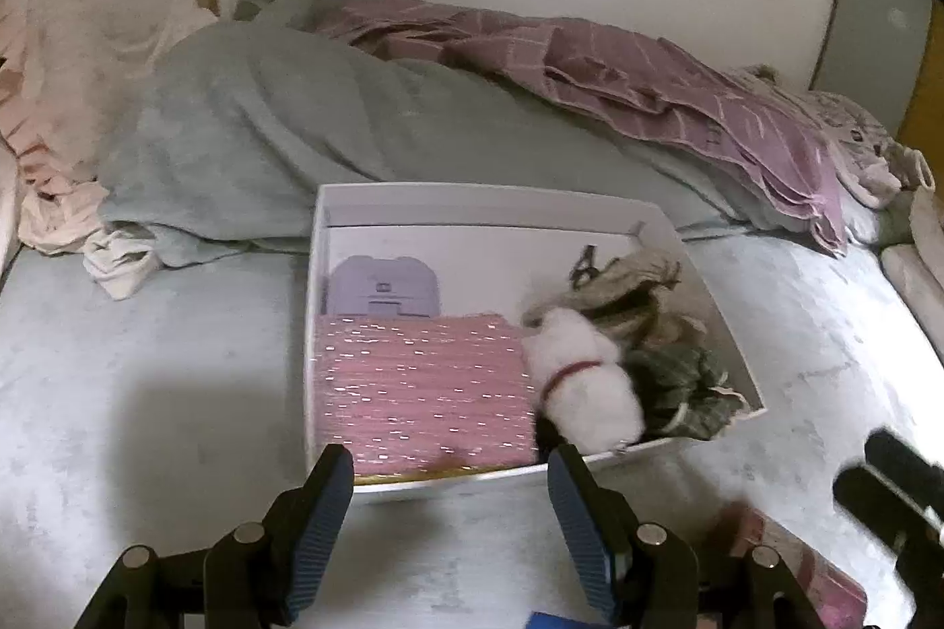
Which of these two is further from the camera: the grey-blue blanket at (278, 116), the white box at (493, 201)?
the white box
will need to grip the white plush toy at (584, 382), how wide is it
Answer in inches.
1.7 inches
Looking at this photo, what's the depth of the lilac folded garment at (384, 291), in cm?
22.7 centimeters
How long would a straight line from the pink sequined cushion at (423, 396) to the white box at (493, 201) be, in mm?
166 millimeters
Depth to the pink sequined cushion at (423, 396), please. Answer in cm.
18.2 centimeters
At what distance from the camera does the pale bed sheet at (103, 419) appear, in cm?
19.1 centimeters
